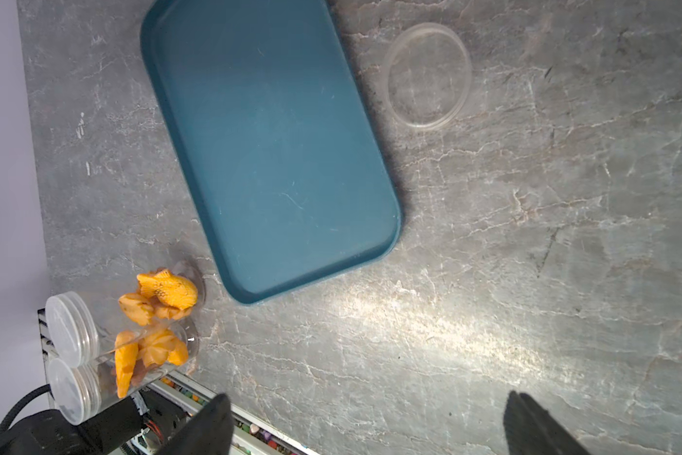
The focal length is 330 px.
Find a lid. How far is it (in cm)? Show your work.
Location: (425, 78)
Endpoints: (386, 57), (468, 95)
Apparent size = sqrt((468 - 386)^2 + (95 - 57)^2) = 90 px
Actual size: about 6.8 cm
Depth = focal length * actual size / apparent size = 330 * 6.8 / 90 = 24.9 cm
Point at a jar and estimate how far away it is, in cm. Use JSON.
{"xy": [85, 394], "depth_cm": 30.7}
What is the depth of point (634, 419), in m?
0.215
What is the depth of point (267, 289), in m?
0.339
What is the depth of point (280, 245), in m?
0.321
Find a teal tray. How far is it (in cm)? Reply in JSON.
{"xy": [260, 102], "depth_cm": 30.7}
